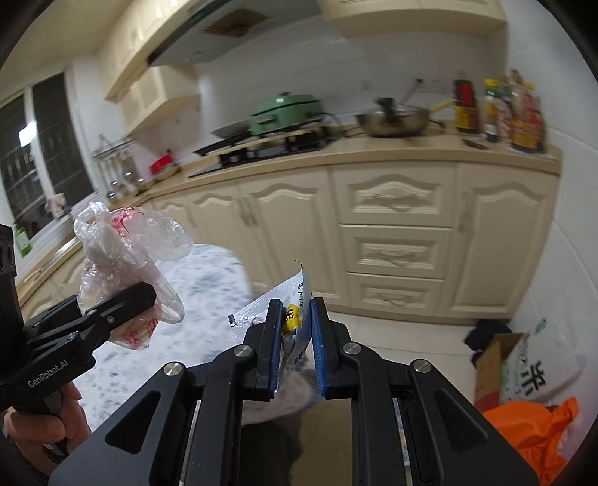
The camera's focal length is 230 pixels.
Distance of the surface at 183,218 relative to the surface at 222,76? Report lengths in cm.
~100.6 cm
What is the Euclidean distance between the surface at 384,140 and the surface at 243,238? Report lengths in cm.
~77.7 cm
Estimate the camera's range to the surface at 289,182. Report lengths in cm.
~81.9 cm
